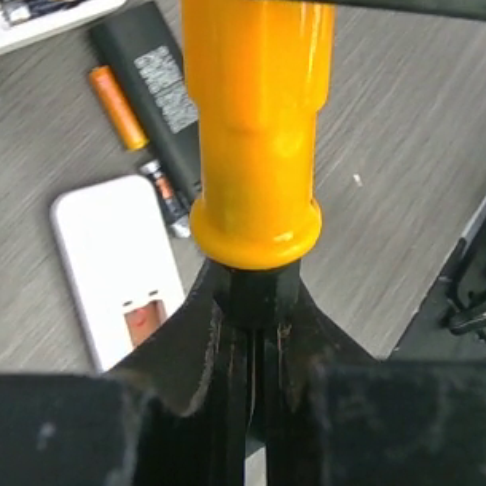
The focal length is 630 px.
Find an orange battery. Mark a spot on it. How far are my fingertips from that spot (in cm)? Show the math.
Where the fingertips would meet: pixel (251, 266), depth ≈ 14.9 cm
Orange battery: pixel (117, 107), depth ≈ 30.1 cm
Ahead = object depth − fingertip depth = 30.1 − 14.9 = 15.2 cm
Right of the fingertips ≈ -6.8 cm
Down from the fingertips ≈ -5.8 cm
Distance = √(ahead² + right² + down²) = √(15.2² + (-6.8)² + (-5.8)²) = 17.6 cm
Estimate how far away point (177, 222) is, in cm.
31.7
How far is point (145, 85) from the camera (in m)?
0.303
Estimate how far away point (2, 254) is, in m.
0.276
